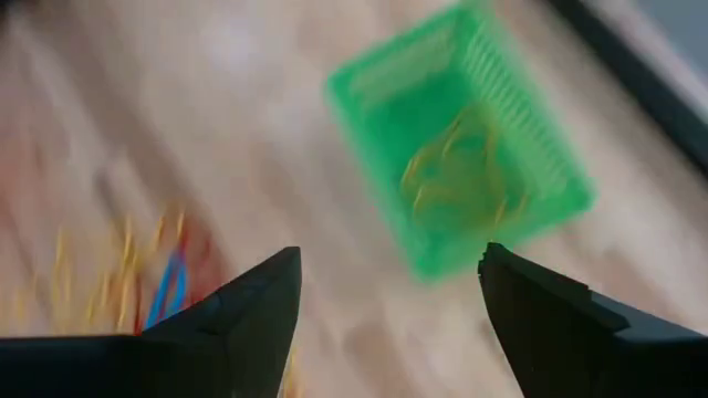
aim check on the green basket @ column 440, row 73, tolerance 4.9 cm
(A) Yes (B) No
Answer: B
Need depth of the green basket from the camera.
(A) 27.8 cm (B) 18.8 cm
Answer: A
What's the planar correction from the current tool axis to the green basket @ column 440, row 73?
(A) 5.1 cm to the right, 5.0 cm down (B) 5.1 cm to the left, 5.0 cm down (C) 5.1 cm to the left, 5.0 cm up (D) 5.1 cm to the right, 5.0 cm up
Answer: D
